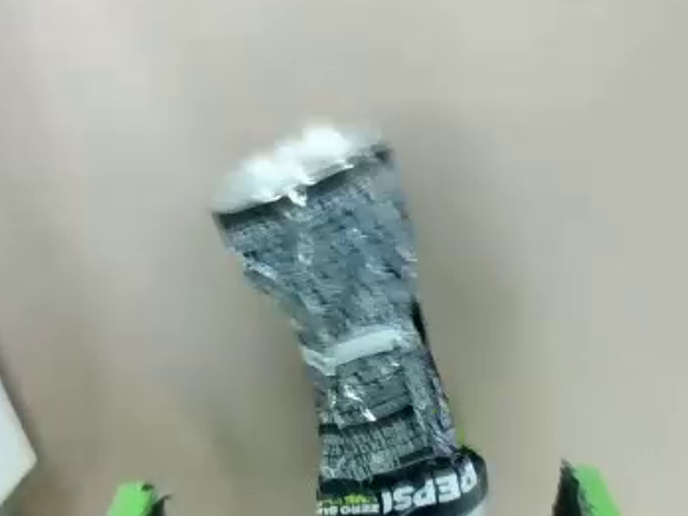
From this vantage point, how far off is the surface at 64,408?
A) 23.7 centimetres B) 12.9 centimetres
A
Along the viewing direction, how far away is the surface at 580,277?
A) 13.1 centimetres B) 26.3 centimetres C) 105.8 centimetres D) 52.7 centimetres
B
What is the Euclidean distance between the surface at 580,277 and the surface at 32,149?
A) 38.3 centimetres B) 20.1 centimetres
B
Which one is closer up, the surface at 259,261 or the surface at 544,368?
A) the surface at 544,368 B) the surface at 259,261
B
